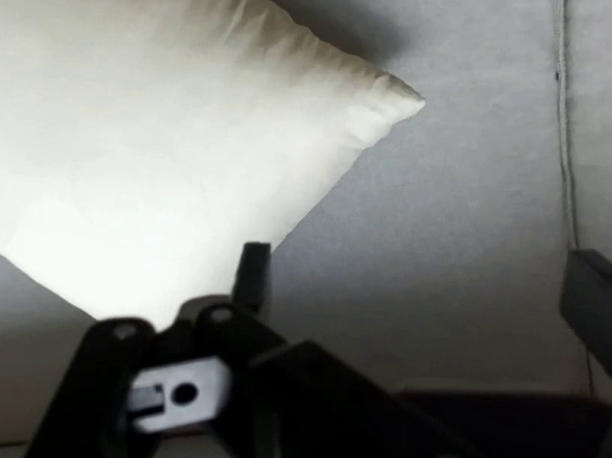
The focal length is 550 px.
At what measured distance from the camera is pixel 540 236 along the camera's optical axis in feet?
1.490

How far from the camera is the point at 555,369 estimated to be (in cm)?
48.2

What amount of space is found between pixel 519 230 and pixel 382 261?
115 millimetres

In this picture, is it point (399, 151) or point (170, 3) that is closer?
point (170, 3)

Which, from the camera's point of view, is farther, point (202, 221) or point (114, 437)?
point (202, 221)

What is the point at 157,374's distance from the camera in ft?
0.358

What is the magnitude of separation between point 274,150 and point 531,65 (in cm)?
22.7

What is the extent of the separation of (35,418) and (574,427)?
54.8 cm

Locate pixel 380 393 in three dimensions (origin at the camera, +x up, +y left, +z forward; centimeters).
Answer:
(-2.6, -1.2, 8.6)

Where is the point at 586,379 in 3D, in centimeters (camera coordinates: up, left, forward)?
(-13.1, -24.4, 48.3)

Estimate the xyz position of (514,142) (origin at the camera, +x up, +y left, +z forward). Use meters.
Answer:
(0.069, -0.166, 0.436)

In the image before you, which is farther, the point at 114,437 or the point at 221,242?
the point at 221,242

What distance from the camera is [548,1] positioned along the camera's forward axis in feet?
1.342

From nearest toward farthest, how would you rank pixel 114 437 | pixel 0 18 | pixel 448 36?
pixel 114 437, pixel 0 18, pixel 448 36

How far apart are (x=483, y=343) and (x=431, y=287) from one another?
0.069 m

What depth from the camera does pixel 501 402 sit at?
9.4 centimetres

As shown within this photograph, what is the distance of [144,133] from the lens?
31.3 cm

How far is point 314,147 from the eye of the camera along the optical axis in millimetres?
340

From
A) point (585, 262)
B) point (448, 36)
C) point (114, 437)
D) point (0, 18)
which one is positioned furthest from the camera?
point (448, 36)

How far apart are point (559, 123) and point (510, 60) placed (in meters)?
0.064

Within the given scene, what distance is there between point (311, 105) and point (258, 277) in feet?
0.701

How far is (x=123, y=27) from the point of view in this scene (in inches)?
11.74

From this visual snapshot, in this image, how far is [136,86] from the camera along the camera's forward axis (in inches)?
12.02
